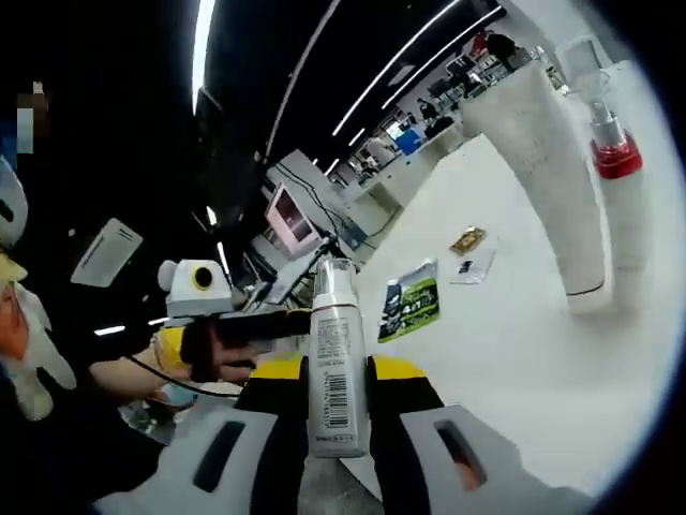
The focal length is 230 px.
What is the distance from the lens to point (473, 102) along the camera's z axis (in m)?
1.35

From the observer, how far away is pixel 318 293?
13.4 cm

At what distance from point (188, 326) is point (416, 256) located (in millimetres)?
431

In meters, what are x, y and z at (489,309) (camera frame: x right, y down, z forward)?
(0.170, 0.058, 0.214)

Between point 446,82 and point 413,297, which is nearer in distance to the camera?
point 413,297

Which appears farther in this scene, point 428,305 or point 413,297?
point 413,297

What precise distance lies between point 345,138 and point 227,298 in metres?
5.97

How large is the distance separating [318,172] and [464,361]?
5320 mm

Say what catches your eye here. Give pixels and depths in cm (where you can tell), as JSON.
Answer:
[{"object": "white pump bottle", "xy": [337, 322], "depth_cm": 11.2}, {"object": "tall white tube", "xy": [547, 172]}, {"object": "red band", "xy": [613, 156]}]

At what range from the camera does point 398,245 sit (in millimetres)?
607

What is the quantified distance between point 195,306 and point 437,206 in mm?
606

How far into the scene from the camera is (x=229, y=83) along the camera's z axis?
1.83 m

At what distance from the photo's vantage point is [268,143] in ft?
12.21

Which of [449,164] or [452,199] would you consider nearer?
[452,199]

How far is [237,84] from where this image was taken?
1929mm

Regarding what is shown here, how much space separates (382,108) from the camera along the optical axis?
4.85 meters

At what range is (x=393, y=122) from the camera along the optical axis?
4.97m

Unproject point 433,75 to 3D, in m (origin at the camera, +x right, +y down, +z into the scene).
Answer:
(2.346, -4.576, 3.935)
